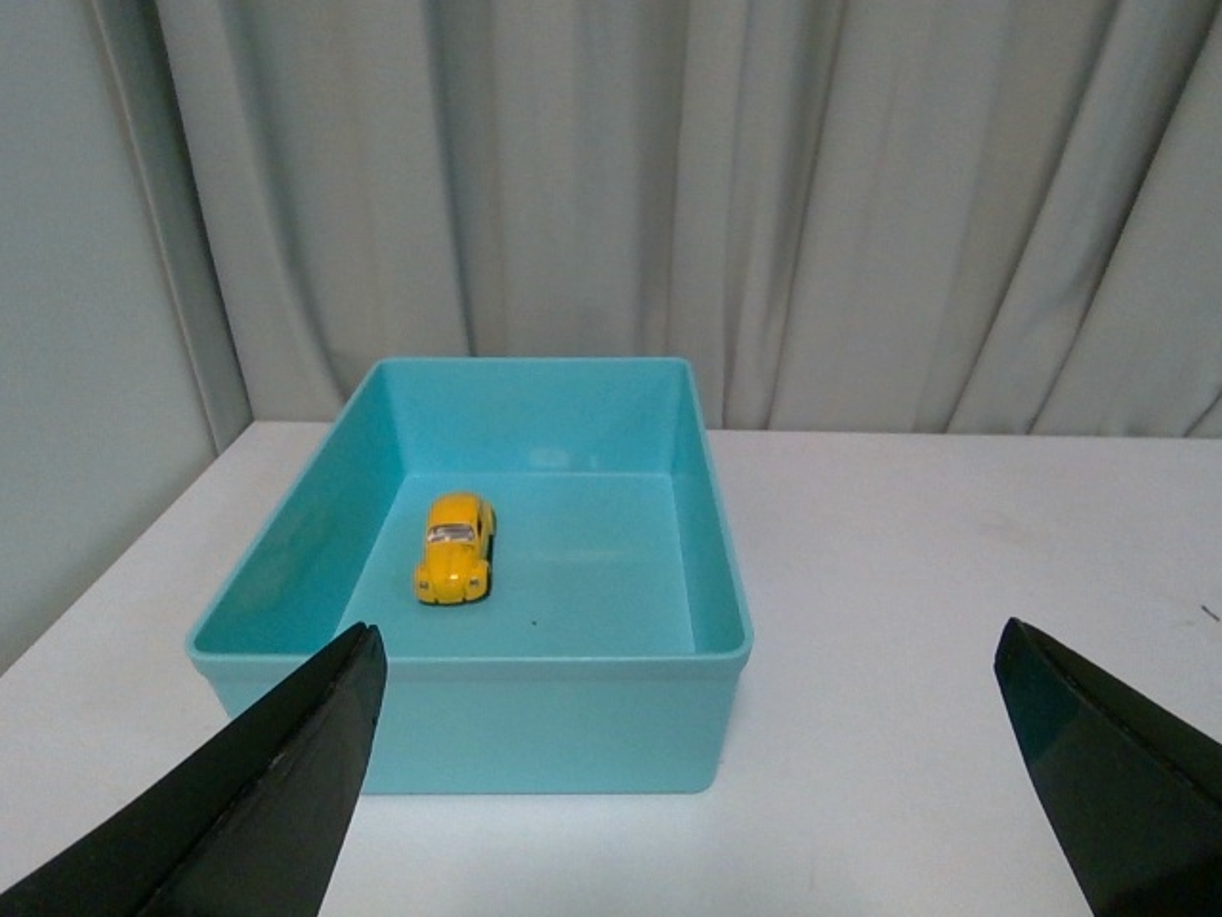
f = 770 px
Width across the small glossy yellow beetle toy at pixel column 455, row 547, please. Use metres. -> 0.043 meters
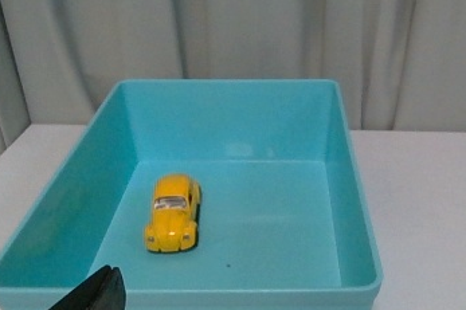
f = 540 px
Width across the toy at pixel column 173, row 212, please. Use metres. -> 0.042 meters
